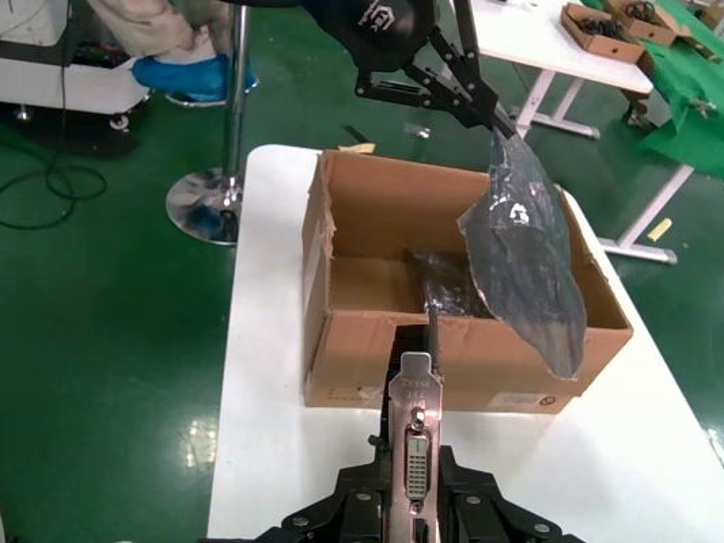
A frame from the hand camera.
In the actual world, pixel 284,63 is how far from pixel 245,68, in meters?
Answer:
That's roughly 1.238 m.
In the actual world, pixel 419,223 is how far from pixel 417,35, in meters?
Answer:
That's roughly 0.355 m.
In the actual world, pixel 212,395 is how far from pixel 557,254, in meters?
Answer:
That's roughly 1.130 m.
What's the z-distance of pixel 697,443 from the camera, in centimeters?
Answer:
Somewhere near 65.5 cm.
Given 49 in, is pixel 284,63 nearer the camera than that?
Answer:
No.
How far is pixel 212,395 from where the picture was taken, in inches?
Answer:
Its depth is about 52.1 in.
